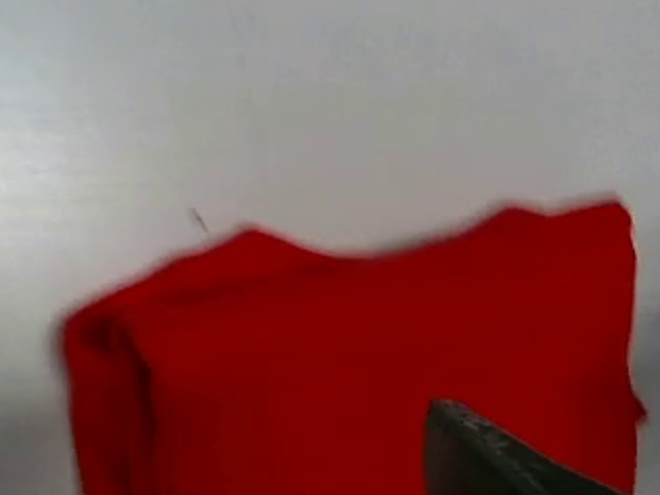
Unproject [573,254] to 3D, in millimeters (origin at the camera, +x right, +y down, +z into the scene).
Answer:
(104, 4, 374)

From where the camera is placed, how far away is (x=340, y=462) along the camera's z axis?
1.000 feet

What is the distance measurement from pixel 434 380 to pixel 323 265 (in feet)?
0.21

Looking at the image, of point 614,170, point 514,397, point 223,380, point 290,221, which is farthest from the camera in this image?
point 614,170

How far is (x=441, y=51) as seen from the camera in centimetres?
34.7

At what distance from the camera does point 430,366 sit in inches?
12.72

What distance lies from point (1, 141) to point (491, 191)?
0.20 m

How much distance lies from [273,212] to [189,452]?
0.09 meters

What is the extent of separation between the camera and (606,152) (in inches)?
15.75

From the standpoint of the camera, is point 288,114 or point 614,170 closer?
point 288,114

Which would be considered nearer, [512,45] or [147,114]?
[147,114]

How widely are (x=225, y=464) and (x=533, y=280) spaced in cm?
15.8

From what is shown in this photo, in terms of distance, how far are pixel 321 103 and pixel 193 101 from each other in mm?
52

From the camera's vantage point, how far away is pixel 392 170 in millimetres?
333

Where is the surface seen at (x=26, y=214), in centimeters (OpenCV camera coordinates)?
(-9.6, -1.1, 25.3)

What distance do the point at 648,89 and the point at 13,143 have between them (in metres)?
0.30

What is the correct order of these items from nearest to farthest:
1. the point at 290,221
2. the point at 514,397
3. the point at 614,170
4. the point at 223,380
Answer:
1. the point at 223,380
2. the point at 290,221
3. the point at 514,397
4. the point at 614,170

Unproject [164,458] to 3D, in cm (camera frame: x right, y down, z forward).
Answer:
(-5.4, 6.9, 26.0)

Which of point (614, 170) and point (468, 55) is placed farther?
point (614, 170)

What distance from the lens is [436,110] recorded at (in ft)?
1.13

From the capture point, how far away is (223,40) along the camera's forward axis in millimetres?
292

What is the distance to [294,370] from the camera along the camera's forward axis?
0.29 m

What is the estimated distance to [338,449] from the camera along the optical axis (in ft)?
1.00
